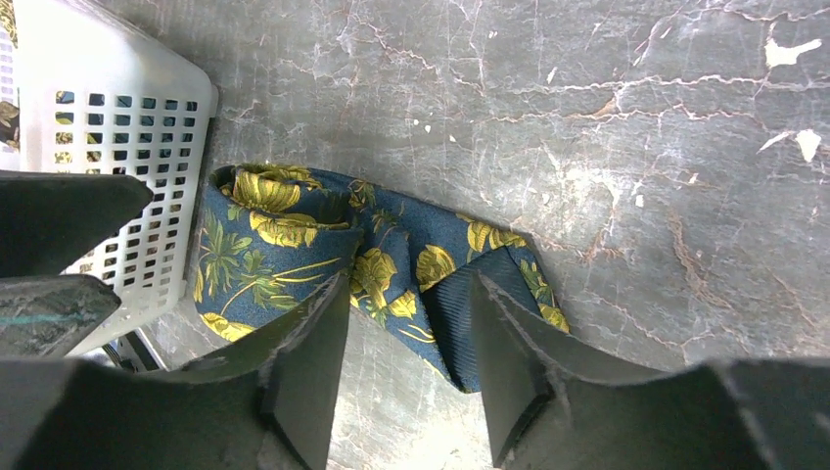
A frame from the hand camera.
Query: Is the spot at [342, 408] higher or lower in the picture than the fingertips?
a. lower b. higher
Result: a.
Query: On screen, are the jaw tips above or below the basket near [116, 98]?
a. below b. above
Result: a.
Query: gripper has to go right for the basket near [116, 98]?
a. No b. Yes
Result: a.
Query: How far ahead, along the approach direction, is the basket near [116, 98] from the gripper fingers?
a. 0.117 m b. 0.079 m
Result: a.
